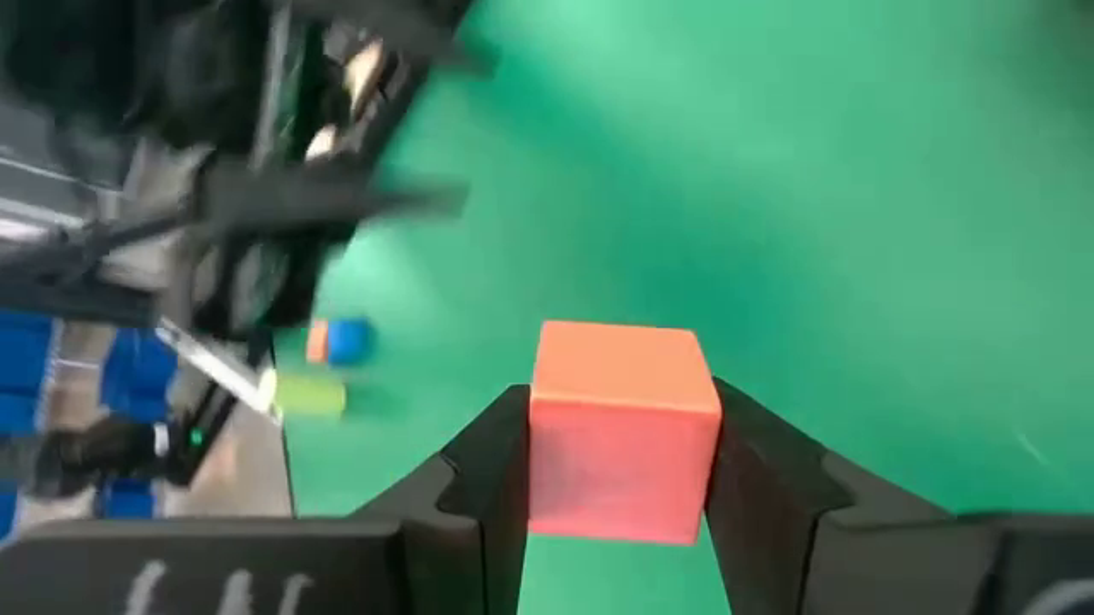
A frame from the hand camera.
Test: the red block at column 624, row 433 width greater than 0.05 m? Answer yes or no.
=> No
